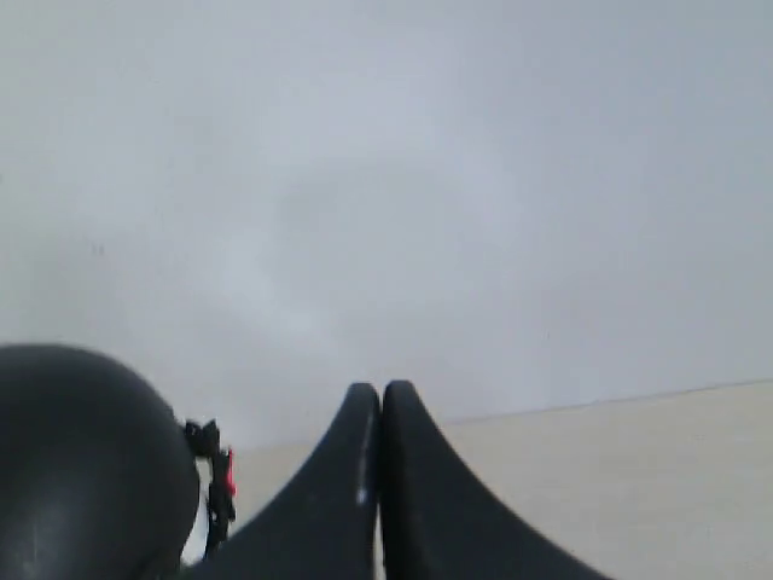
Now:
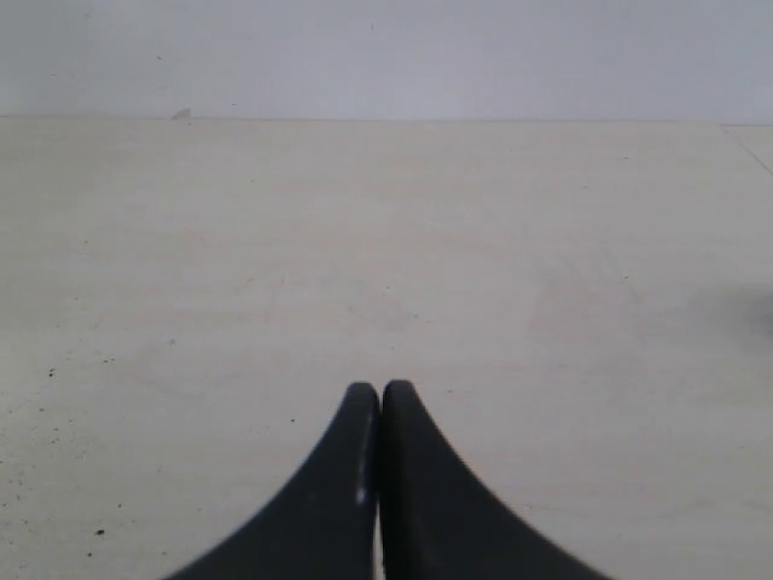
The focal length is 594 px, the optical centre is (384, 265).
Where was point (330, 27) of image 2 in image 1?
[508, 341]
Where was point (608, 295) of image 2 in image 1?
out of view
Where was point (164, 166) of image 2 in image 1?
hidden
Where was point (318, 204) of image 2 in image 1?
hidden
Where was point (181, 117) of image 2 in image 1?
hidden
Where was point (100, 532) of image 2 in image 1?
out of view
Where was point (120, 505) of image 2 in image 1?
out of view
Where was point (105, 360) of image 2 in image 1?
out of view
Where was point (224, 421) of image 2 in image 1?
out of view
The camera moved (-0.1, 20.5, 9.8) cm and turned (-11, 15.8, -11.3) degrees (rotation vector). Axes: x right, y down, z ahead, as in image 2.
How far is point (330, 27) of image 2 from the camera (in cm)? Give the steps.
Match in image 1: (508, 341)
Lens distortion: small
Corrected for the turn = (508, 341) rotated by (11, -15.8, 11.3) degrees = (337, 232)
Parallax in y = 232 - 27 = 205 px
Pixels from centre = 232 - 265 = -33 px
Depth = (focal length * move down - pixels from centre * move ahead) / parallax = (594 * 20.5 - (-33) * 9.8) / 205 = (12177 - (-323.4)) / 205 = 12500.4 / 205 = 61.0 cm
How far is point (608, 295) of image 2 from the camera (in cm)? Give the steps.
Match in image 1: out of view, so can't triangulate
Estimated depth: about 42.9 cm
